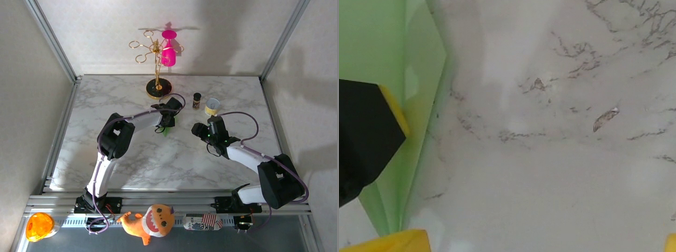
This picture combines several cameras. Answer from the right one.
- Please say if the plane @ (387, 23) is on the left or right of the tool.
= left
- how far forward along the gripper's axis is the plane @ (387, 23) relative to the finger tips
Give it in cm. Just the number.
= 18.5
